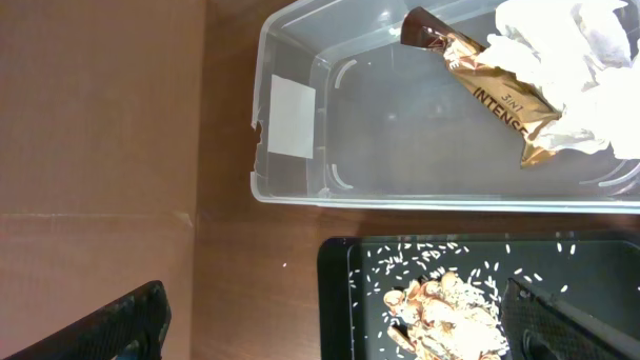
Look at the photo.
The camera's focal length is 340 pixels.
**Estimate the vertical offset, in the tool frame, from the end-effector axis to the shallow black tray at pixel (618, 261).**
83 mm down.

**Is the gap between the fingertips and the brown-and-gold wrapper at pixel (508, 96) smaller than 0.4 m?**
Yes.

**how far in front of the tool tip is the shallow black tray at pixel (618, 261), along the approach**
About 113 mm.

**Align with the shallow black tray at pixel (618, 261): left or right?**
Right.

